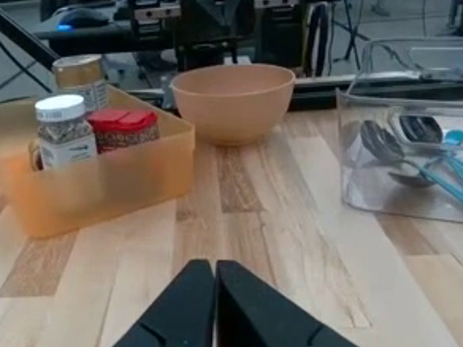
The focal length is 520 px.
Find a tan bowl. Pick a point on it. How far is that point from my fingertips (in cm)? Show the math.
Where the fingertips would meet: pixel (215, 281), depth ≈ 10.9 cm
Tan bowl: pixel (233, 99), depth ≈ 56.7 cm
Forward = object depth - fingertip depth = 56.7 - 10.9 = 45.8 cm
Right of the fingertips ≈ 6.5 cm
Down from the fingertips ≈ -12.3 cm
Distance = √(forward² + right² + down²) = √(45.8² + 6.5² + (-12.3)²) = 47.9 cm
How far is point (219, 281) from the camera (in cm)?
9.4
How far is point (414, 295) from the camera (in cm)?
35.5
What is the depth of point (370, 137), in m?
0.438
